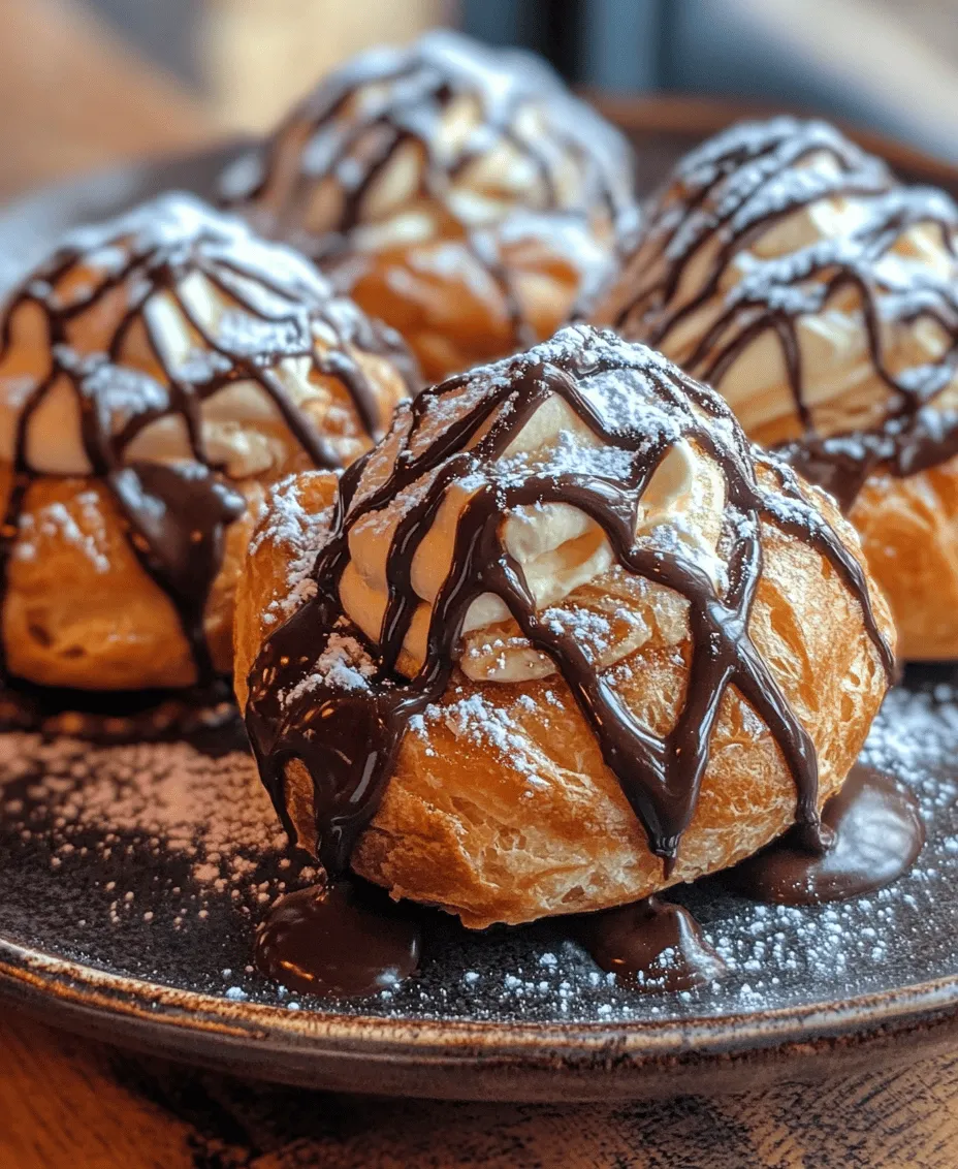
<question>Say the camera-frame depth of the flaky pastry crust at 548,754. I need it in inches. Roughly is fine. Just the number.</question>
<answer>9</answer>
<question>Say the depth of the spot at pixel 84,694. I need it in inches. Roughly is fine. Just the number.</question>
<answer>12</answer>
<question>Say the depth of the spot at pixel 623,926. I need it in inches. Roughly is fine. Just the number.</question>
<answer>9</answer>
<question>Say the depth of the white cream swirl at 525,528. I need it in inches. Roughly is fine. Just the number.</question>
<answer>9</answer>
